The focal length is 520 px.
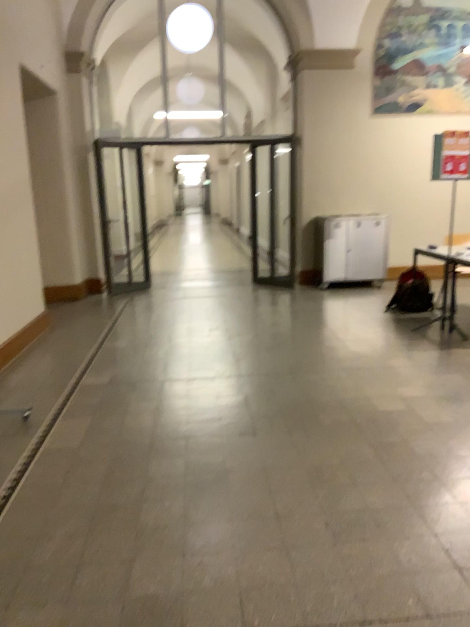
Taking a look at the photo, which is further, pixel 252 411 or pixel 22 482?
pixel 252 411

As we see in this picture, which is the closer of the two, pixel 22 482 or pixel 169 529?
pixel 169 529

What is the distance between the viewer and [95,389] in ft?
12.5

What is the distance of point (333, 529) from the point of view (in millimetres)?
2160

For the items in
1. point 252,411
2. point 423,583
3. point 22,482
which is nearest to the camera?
point 423,583

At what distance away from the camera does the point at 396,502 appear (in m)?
2.34

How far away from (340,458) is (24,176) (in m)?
3.77

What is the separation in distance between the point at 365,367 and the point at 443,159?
2092 mm

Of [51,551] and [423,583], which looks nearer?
[423,583]

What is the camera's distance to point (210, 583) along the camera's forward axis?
1882 mm

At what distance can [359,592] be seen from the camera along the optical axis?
182 cm

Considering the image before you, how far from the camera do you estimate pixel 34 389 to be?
12.6ft

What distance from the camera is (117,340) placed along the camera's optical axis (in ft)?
16.4

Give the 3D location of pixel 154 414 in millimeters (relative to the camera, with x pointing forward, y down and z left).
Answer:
(3363, 688, 511)

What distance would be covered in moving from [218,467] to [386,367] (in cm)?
191

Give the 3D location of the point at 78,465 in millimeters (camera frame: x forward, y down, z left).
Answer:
(2742, 829, 813)

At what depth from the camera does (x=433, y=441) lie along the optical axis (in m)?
2.89

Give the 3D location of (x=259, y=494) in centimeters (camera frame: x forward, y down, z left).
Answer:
(243, 87, -12)

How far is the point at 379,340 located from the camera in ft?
15.6

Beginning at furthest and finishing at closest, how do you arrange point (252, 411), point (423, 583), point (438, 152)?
point (438, 152) → point (252, 411) → point (423, 583)

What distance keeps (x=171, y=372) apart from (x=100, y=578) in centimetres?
225

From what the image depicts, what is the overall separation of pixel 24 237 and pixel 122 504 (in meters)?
3.15

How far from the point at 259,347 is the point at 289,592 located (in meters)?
2.92
